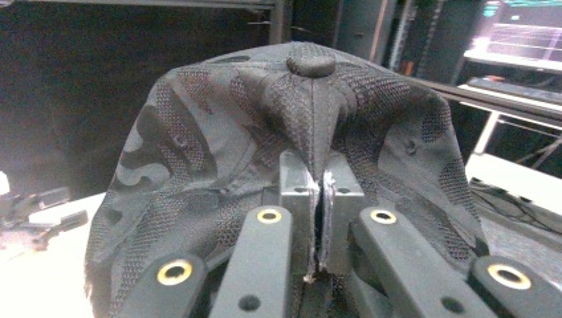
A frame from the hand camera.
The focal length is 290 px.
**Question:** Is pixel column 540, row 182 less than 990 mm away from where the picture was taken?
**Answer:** no

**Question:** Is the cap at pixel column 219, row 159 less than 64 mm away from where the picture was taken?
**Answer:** no

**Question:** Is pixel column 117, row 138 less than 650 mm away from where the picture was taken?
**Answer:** no

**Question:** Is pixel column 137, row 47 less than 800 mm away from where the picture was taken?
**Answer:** no

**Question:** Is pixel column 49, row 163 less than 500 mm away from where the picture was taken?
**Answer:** no

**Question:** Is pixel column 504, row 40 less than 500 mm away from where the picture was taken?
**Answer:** no

